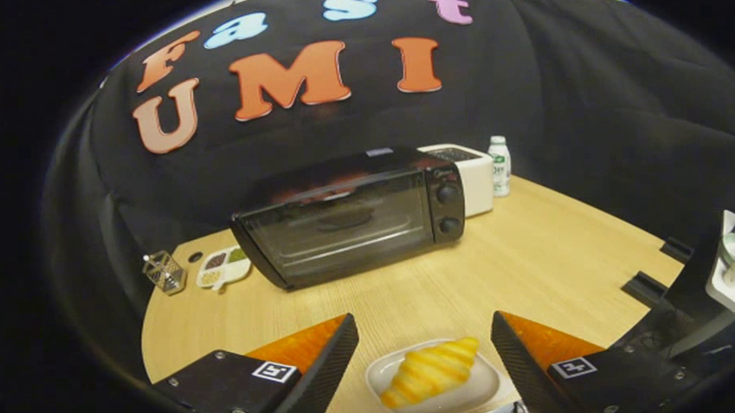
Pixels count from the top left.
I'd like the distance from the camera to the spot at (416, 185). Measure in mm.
Somewhere near 396 mm.
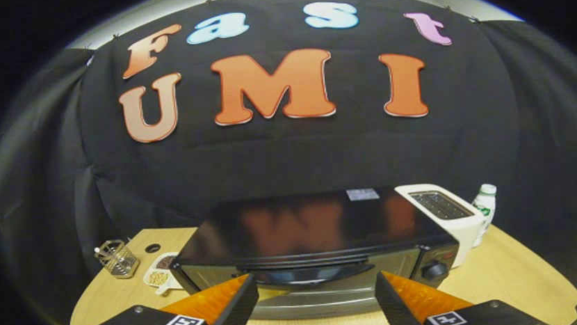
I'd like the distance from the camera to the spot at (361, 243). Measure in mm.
Somewhere near 242 mm.
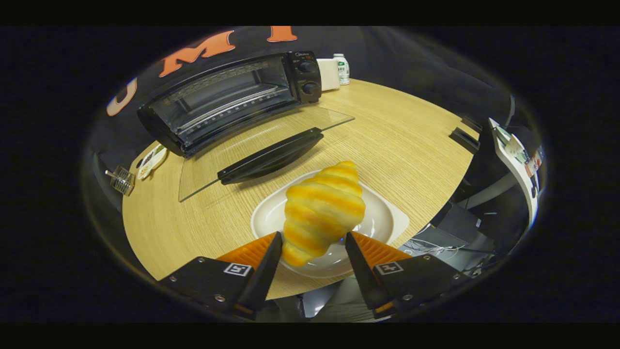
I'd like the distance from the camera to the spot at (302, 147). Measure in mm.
Somewhere near 212 mm.
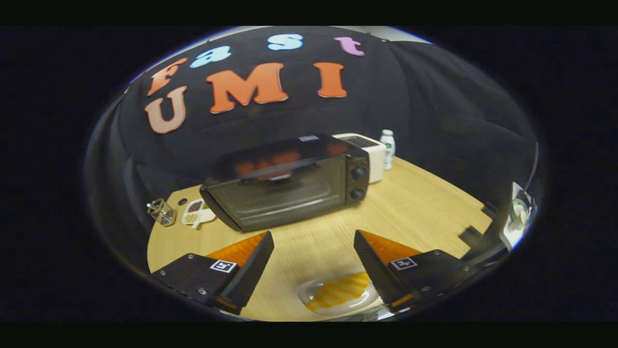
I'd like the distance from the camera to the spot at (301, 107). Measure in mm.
Somewhere near 664 mm.
